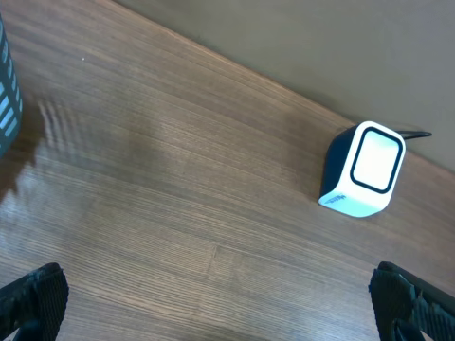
### The gripper must shift which way to line up with the white barcode scanner, left or right?
right

### Measured only along the gripper's pointing direction, how far away from the fingertips is the white barcode scanner?
12.8 in

